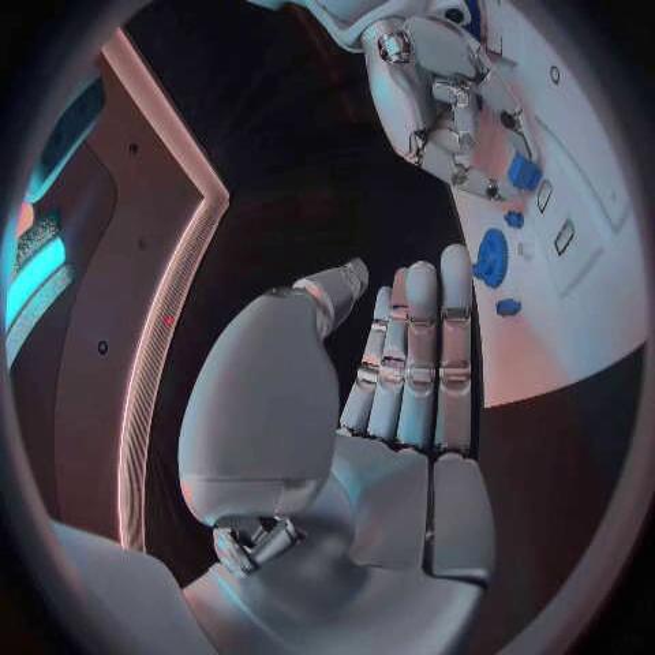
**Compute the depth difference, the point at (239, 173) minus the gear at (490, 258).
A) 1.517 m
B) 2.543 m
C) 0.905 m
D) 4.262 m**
C)

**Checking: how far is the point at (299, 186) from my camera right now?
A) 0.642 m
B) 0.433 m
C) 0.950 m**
C)

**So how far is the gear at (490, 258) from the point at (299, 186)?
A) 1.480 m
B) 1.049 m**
B)

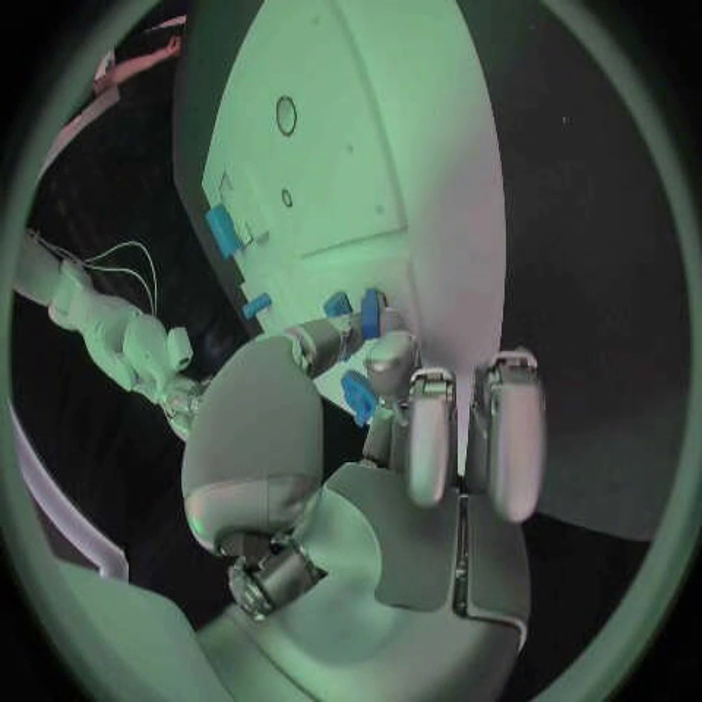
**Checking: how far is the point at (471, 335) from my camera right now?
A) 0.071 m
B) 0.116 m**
B)

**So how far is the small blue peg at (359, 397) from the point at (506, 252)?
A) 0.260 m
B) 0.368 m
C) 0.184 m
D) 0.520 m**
C)

